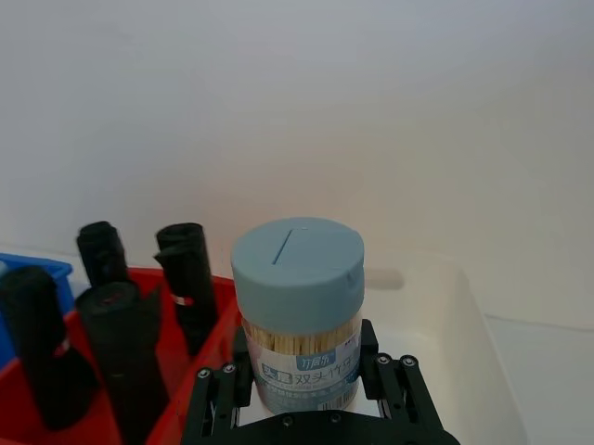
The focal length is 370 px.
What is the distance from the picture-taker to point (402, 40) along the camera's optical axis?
37.0 cm

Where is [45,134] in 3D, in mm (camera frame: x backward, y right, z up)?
(-536, -371, 131)

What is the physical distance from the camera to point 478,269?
1.514 ft

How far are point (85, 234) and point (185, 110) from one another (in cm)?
19.6

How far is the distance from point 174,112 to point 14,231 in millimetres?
422

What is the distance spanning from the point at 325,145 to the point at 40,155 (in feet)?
1.451

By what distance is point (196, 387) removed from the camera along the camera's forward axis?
13.4 centimetres

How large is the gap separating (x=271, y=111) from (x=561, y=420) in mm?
446

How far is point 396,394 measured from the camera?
124 millimetres

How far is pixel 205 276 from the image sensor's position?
1.245 ft

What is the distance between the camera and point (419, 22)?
0.359 m

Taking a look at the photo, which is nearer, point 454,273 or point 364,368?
point 364,368

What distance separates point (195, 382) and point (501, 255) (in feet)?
1.390

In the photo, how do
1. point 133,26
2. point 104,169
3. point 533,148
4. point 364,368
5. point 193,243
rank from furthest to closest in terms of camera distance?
point 104,169
point 133,26
point 533,148
point 193,243
point 364,368

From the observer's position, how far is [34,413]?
348 mm

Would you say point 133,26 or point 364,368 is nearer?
point 364,368

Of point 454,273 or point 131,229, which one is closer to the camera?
point 454,273

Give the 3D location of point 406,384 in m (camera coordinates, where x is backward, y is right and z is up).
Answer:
(-0.133, 0.041, -0.059)

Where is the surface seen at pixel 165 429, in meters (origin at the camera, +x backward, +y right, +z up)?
(-0.275, -0.099, -0.157)

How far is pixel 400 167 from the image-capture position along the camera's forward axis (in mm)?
428

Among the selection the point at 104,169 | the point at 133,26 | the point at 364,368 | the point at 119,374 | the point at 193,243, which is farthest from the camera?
the point at 104,169

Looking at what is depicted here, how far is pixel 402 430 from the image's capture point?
10.6 cm

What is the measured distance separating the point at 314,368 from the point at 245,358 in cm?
3.5
